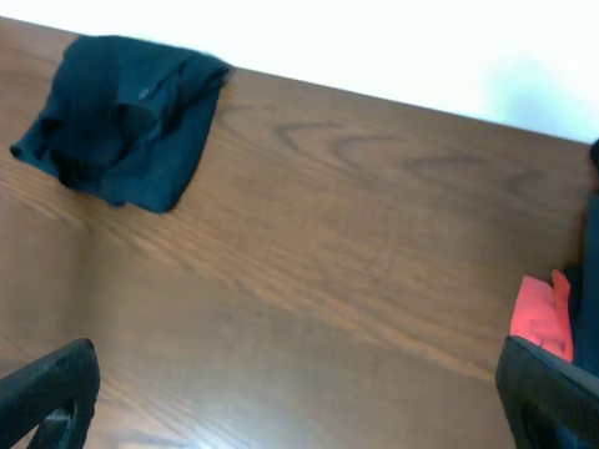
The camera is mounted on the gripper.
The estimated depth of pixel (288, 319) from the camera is 50 cm.
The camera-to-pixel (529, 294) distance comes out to 47 cm.
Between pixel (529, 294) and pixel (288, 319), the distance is 28 cm.
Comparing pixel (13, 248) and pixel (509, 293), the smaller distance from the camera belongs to pixel (509, 293).
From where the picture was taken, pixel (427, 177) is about 55 cm away.
